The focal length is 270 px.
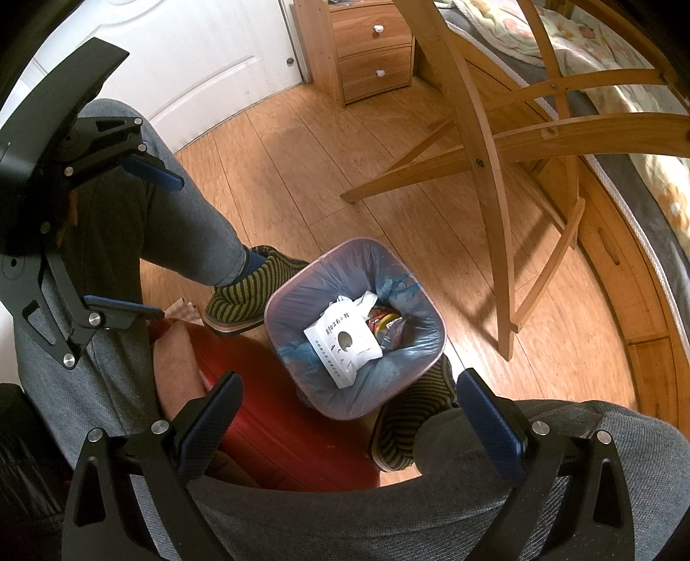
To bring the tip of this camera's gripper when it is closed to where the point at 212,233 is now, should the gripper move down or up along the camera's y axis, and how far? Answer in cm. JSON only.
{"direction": "up", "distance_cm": 13.0}

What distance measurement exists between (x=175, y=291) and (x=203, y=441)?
2.844ft

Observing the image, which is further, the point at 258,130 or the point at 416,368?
the point at 258,130

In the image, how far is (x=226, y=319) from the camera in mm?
440

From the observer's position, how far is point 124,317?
4.35 inches

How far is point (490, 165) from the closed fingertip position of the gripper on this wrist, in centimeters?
28.7

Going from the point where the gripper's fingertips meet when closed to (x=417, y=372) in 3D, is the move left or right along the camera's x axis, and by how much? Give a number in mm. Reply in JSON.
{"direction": "right", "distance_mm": 103}

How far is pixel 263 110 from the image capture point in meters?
0.95

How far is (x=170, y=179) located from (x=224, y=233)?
0.718ft

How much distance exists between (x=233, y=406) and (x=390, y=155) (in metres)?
0.92

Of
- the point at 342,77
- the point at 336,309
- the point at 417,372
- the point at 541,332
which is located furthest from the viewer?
the point at 342,77

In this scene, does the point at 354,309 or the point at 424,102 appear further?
the point at 424,102

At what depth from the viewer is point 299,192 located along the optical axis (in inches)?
32.02

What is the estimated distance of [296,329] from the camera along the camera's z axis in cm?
44.4

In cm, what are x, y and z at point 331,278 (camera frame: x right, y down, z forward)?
(-2.6, -3.5, 47.1)

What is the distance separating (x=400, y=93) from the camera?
89.7cm

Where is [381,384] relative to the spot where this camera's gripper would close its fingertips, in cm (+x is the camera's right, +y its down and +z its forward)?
(5.3, 9.6, 25.9)

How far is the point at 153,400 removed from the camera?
19.3cm

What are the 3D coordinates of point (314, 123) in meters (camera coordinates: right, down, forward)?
(-0.126, -0.698, 0.890)

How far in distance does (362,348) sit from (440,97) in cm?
111.9

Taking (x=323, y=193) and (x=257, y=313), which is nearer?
(x=257, y=313)

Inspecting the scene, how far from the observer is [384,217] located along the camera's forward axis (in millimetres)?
754

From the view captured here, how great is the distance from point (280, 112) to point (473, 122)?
1.03 metres

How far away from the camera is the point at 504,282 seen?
0.40 m

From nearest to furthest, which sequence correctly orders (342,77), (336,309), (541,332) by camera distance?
(336,309)
(541,332)
(342,77)

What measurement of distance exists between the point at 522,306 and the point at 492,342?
0.15m

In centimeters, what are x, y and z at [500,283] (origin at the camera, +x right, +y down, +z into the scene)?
(27.0, -2.5, 40.7)
